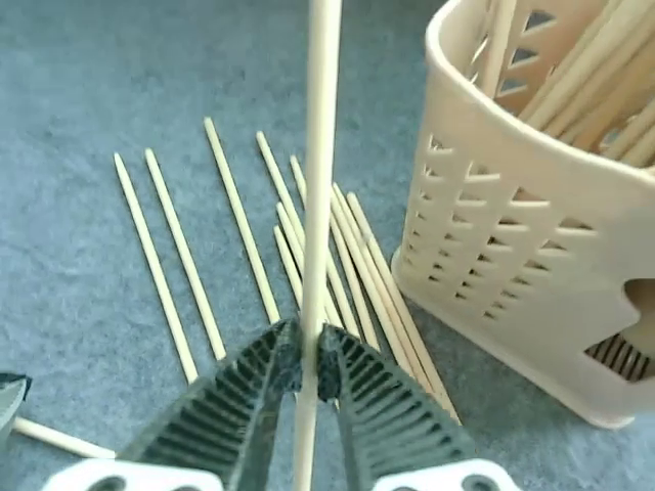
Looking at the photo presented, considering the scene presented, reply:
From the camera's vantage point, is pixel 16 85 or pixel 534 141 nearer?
pixel 534 141

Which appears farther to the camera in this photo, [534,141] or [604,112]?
[604,112]

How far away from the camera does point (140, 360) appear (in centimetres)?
25.0

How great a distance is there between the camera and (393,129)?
12.18 inches

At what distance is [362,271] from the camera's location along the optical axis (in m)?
0.264

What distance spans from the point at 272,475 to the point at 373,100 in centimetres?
23.9

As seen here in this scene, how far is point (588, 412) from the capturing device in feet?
0.755

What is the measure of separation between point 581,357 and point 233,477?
6.79 inches

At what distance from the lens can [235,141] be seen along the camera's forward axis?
1.010 ft

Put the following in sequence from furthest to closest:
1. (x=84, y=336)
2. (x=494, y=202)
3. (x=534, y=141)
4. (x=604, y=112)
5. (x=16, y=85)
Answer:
(x=16, y=85), (x=84, y=336), (x=604, y=112), (x=494, y=202), (x=534, y=141)

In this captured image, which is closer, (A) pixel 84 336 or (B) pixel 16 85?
(A) pixel 84 336

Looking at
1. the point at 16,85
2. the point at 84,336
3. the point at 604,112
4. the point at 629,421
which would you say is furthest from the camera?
the point at 16,85

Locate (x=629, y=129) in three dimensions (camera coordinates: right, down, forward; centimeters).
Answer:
(11.1, -4.5, 17.7)

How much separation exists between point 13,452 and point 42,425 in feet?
0.060

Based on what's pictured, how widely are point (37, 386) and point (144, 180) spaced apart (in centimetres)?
13.3

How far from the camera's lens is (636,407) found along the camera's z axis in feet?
0.665

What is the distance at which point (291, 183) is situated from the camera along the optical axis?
292mm

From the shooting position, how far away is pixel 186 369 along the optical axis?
245mm

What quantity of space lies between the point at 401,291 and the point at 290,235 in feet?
0.237

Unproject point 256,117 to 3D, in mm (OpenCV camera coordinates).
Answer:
(-57, -89, 316)

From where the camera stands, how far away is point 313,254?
0.120 meters

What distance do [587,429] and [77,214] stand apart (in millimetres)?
313

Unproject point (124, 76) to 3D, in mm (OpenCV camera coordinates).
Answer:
(-155, -123, 334)
